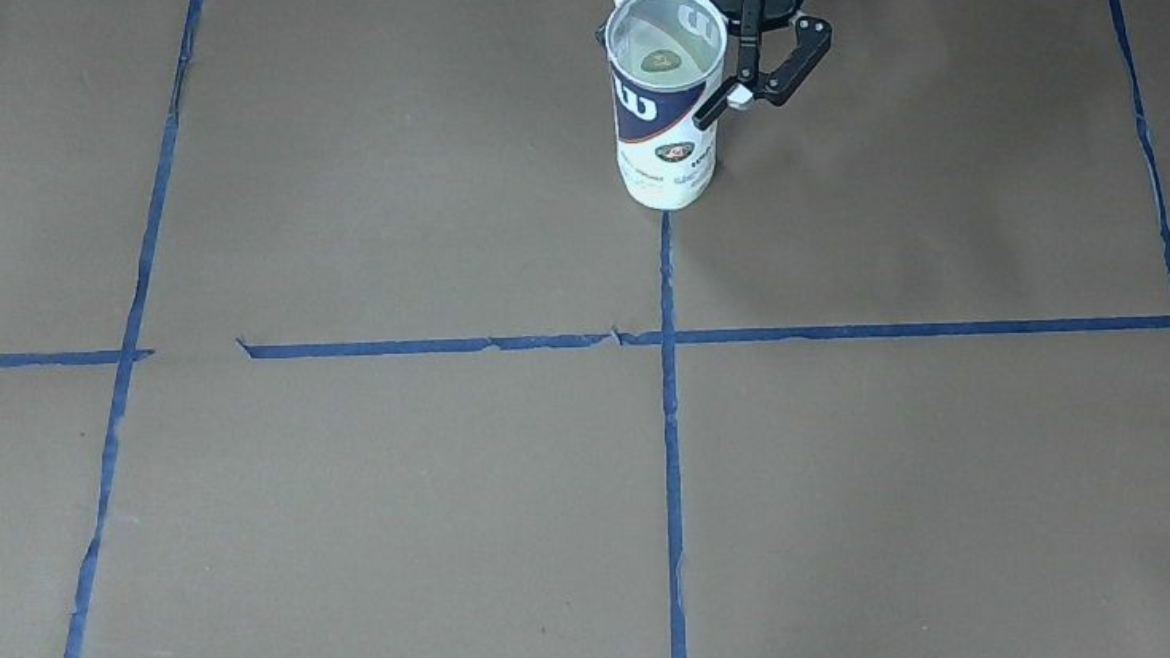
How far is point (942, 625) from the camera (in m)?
0.757
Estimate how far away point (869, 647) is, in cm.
75.1
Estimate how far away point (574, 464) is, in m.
0.789
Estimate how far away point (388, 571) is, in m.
0.758
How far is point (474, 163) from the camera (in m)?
0.886
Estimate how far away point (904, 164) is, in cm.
90.3
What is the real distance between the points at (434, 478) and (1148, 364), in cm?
53.8
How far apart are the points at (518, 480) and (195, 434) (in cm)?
23.4
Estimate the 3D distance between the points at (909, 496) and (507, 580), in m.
0.287
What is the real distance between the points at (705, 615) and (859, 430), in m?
0.170
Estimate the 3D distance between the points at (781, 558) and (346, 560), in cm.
30.0
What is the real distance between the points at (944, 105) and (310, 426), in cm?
55.5
